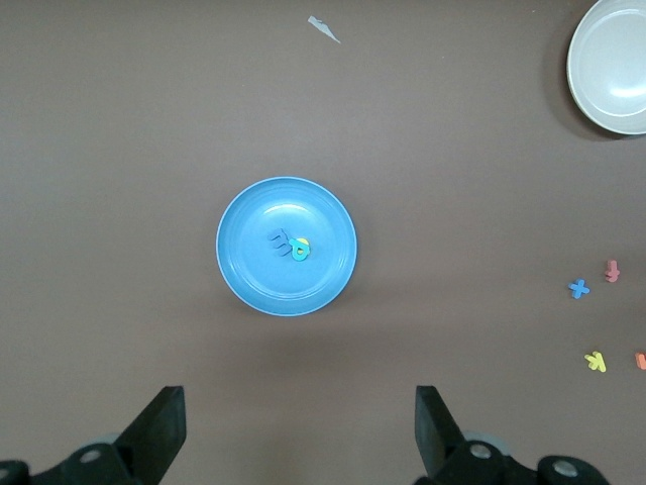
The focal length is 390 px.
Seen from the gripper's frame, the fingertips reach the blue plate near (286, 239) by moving 4.8 cm to the left, 3.7 cm up and 40.4 cm forward.
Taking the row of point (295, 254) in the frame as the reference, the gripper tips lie below it.
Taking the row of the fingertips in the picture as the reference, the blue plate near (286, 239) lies above it.
